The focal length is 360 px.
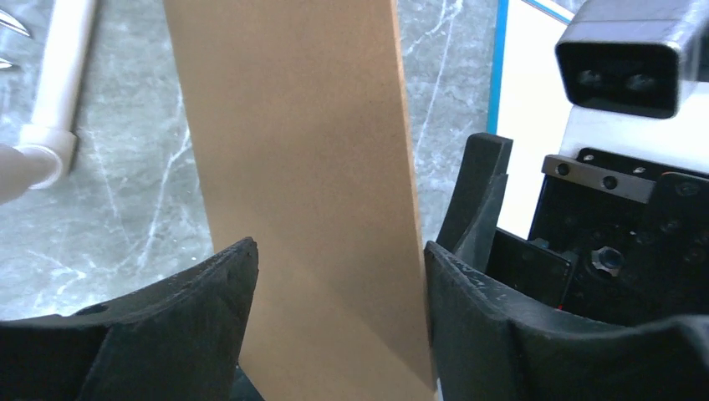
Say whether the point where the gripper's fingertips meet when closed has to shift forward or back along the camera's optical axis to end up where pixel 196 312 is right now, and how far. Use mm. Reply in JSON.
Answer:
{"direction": "back", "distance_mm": 61}

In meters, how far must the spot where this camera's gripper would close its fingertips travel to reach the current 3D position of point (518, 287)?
0.10

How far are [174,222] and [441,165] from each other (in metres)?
0.36

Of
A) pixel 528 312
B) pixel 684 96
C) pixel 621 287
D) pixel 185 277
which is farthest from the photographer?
pixel 621 287

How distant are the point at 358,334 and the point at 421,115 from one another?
1.293 feet

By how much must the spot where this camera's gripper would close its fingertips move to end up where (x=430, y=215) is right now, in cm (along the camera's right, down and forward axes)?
(11.7, 0.1, 37.3)

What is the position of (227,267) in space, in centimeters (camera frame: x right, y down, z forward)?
(-3.8, 2.0, 10.9)

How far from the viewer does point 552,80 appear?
2.112ft

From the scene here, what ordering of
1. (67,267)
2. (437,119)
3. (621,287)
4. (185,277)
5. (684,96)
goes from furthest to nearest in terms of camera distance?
1. (437,119)
2. (67,267)
3. (621,287)
4. (684,96)
5. (185,277)

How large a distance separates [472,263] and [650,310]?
0.07m

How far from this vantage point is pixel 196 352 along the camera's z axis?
88 millimetres

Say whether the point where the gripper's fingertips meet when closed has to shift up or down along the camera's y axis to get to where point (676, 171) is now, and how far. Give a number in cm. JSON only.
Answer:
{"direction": "up", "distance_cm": 3.0}

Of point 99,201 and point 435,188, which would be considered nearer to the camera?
point 99,201

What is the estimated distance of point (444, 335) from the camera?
106 mm

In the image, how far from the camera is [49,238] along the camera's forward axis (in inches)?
12.11

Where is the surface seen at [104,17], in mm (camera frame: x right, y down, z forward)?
(-220, -164, 314)

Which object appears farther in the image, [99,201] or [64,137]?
[99,201]

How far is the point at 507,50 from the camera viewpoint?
579 millimetres

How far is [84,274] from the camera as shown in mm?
322

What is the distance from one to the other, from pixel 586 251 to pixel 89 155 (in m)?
0.38

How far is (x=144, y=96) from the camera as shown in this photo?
13.16 inches

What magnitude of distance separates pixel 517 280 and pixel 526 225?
498 millimetres

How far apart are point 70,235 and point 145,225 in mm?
58

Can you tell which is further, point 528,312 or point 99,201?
point 99,201

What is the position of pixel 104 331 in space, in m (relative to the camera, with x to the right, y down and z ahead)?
(-0.039, 0.020, 0.056)

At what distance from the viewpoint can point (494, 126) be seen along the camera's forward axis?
57.7cm

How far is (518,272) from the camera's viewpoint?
18.8 cm
